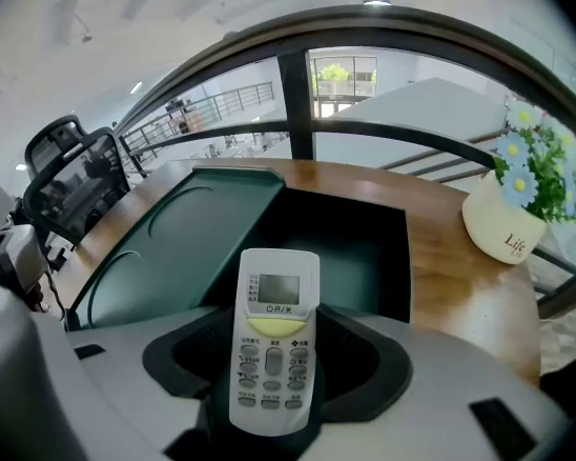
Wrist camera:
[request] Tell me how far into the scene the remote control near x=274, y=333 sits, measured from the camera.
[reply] approx. 3.3 in
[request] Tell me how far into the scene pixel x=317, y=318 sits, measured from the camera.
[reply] approx. 3.4 in
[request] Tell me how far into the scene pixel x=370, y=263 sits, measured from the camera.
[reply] approx. 6.0 in
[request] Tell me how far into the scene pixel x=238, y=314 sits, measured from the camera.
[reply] approx. 3.3 in
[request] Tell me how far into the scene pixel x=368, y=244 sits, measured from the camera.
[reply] approx. 6.5 in
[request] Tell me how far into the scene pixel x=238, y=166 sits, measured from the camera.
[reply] approx. 6.6 in
